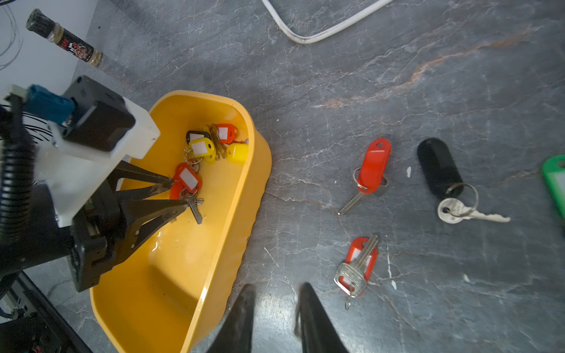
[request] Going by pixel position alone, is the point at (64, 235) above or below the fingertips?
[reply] above
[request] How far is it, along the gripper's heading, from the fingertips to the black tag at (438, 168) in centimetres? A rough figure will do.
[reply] around 8 centimeters
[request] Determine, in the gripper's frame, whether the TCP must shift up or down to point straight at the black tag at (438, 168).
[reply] up
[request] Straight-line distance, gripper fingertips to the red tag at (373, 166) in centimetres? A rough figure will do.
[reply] around 13 centimeters
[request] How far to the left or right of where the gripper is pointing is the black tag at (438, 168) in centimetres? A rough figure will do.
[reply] right: 13 centimeters
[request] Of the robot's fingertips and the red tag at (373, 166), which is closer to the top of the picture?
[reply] the red tag at (373, 166)
